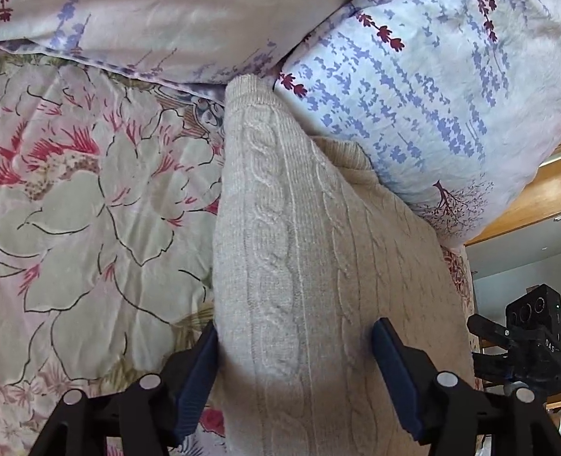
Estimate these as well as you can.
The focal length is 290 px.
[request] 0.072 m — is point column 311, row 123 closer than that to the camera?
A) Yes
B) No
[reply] B)
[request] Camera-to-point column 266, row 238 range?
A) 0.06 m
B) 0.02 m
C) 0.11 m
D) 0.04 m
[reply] C)
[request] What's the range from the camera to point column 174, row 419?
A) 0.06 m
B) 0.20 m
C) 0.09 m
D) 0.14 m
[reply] A)
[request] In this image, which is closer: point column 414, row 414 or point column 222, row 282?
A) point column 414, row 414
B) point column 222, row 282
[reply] A)
